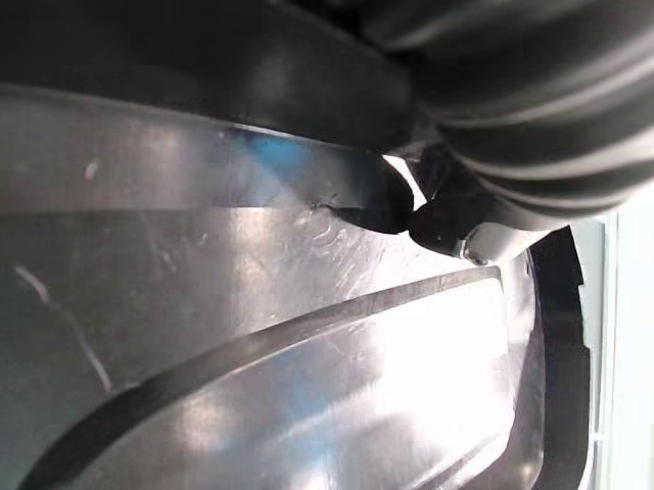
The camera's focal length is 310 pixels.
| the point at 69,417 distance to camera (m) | 0.06 |
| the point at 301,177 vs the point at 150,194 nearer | point at 150,194 |
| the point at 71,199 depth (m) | 0.06 |
